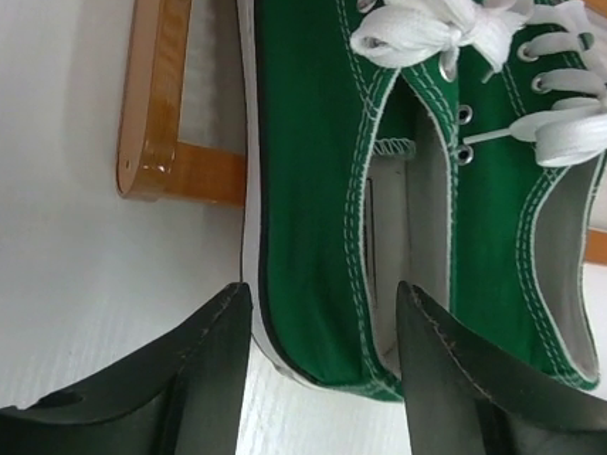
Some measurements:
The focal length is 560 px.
(1) From where this photo was taken, how far away is the spot at (75, 214), in metres?
Solution: 0.204
(2) Camera-wise, the spot at (514, 287) or the spot at (135, 363), which is closer?
Solution: spot at (135, 363)
(3) Check if the spot at (234, 125) is closer to camera than the spot at (90, 277). (yes/no)
Solution: No
(4) What is the direct line distance between the spot at (90, 277) and the spot at (75, 214), in metres?
Solution: 0.023
(5) Is the separation between the spot at (501, 206) and the camera under 0.3 metres? (yes/no)
Solution: Yes
(6) Any idea how far the spot at (234, 125) is from the spot at (514, 287), in metres?
Solution: 0.130
